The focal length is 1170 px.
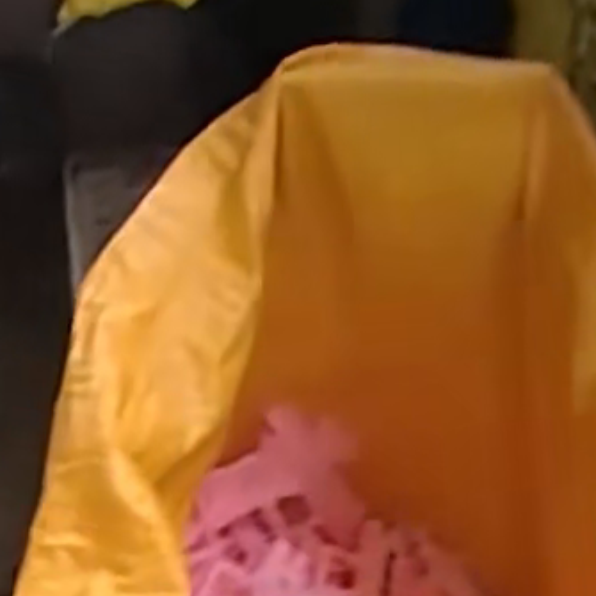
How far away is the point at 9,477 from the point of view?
1.29 meters

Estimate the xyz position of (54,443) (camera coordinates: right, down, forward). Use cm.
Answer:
(-12.3, 7.4, 58.5)

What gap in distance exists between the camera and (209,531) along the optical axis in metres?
0.93

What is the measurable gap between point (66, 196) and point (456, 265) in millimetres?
577

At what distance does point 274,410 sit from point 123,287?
279mm

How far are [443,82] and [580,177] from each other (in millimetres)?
101

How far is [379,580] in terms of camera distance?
0.90 meters

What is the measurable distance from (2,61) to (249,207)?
0.56 meters

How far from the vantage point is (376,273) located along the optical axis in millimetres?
825

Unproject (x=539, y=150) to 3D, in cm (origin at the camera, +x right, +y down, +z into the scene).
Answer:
(14.5, -9.0, 72.9)

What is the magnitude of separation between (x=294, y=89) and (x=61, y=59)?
57.5 cm

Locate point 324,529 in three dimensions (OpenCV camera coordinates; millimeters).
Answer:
(20, 183, 941)

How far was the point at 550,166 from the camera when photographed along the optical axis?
0.73 meters

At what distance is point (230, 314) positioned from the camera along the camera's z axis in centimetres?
65.4

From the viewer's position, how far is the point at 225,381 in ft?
2.17

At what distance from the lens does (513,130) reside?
0.72 meters

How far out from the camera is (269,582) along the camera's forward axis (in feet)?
2.89

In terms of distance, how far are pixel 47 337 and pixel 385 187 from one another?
2.578 ft
